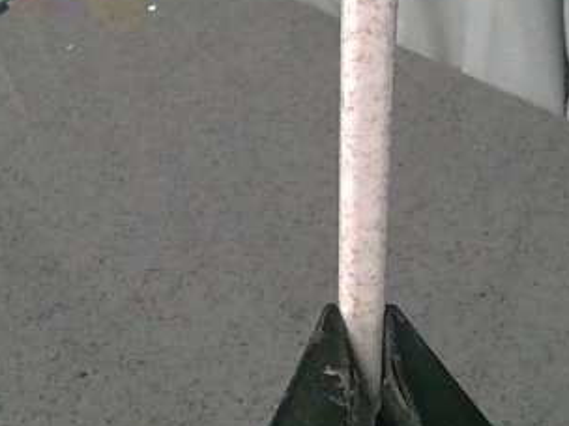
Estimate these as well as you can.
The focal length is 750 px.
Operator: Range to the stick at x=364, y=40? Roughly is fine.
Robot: 8 cm.
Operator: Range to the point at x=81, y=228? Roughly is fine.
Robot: 49 cm.
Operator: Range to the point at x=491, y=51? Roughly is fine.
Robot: 54 cm.
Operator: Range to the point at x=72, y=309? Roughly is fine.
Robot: 44 cm.
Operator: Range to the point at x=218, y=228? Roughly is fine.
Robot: 48 cm.
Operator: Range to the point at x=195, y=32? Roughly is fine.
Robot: 66 cm.
